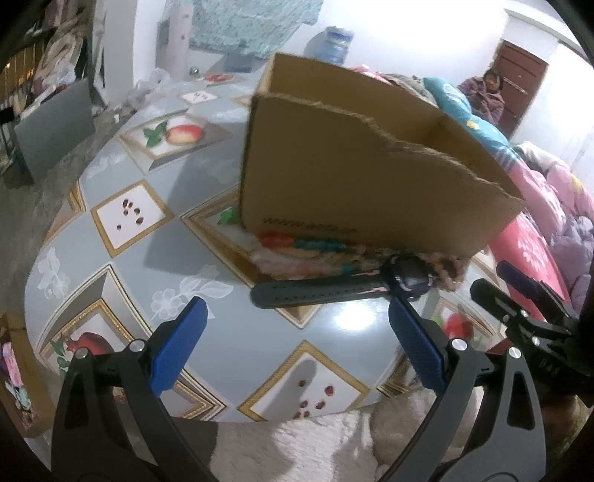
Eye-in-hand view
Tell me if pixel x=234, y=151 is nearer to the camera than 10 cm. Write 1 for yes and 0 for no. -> 0
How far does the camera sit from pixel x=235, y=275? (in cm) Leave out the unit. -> 16.0
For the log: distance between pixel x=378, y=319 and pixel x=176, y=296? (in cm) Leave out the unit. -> 15.3
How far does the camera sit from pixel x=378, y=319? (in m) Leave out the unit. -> 0.166
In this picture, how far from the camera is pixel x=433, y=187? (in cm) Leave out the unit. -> 14.3
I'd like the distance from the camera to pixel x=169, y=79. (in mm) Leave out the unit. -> 1250
